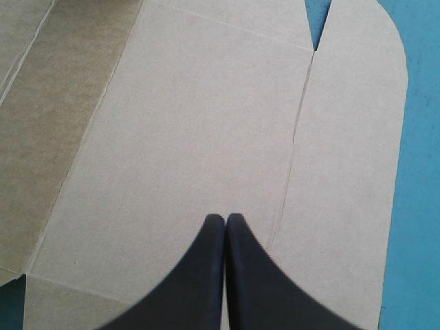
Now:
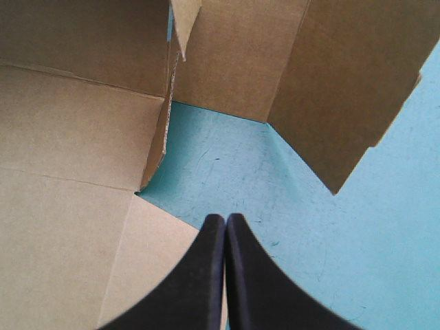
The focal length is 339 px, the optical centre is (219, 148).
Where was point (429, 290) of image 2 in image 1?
out of view
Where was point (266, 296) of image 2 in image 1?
on the gripper
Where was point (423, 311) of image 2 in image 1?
out of view
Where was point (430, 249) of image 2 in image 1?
out of view
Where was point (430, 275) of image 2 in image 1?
out of view
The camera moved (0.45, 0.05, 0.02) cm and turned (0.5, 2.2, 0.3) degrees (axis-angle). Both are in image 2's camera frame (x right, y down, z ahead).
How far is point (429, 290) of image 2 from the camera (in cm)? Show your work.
In image 1: out of view, so can't triangulate
Depth ≈ 29.8 cm
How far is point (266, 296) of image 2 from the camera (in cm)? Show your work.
In image 1: it moves with the camera, so can't triangulate
Depth ≈ 7.1 cm
